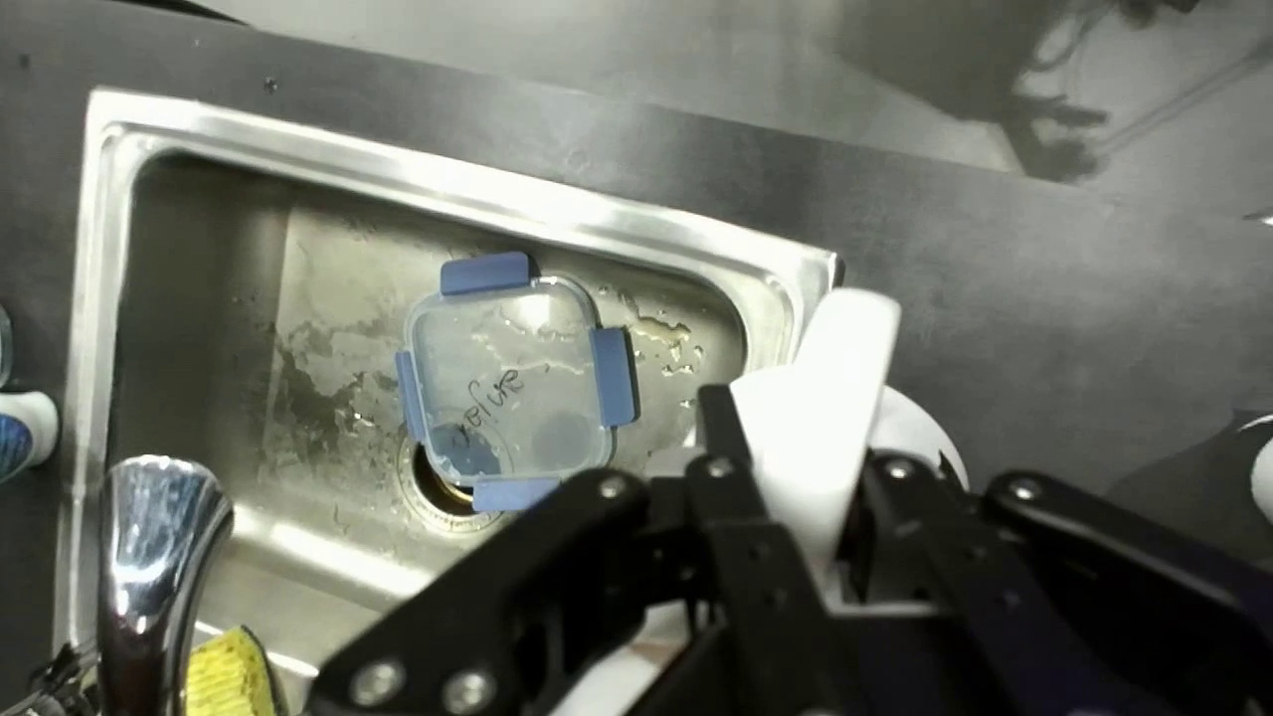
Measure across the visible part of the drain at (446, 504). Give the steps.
Actual size ≈ 9.6 cm
Endpoints: (398, 464), (477, 530)
Apparent size = √((477 − 398)² + (530 − 464)²) = 103 px
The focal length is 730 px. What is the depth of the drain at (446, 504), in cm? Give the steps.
Distance from the camera = focal length × actual size ÷ apparent size = 730 × 9.6 ÷ 103 = 68.0 cm
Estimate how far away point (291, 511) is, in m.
0.708
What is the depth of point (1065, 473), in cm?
41.5
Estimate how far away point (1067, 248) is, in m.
0.398
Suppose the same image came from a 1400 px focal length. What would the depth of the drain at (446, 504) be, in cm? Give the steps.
Distance from the camera = focal length × actual size ÷ apparent size = 1400 × 9.6 ÷ 103 = 130.5 cm
